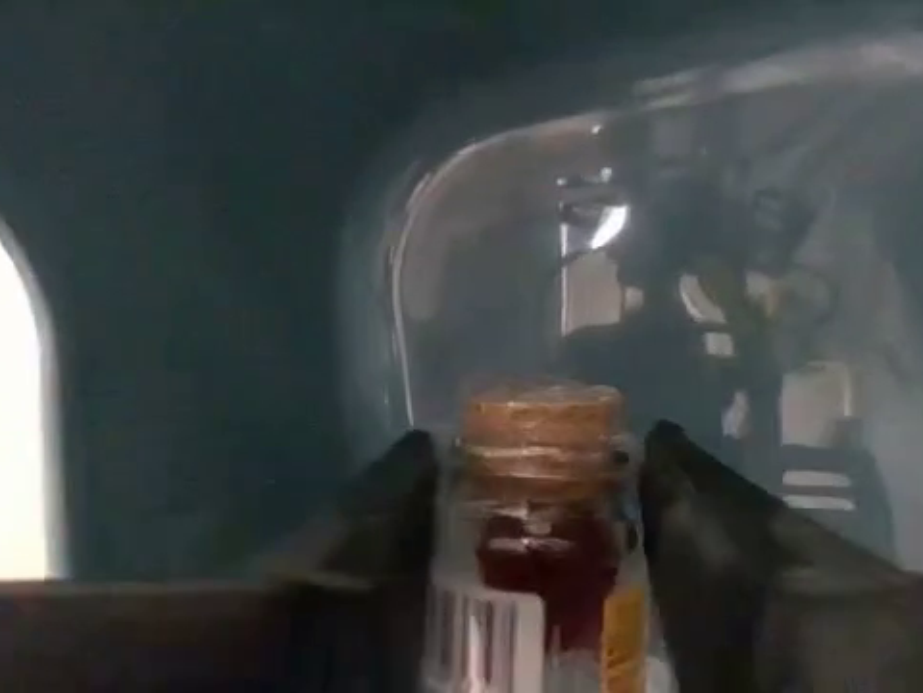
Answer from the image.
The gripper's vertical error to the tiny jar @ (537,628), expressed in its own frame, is 0.6 cm down.
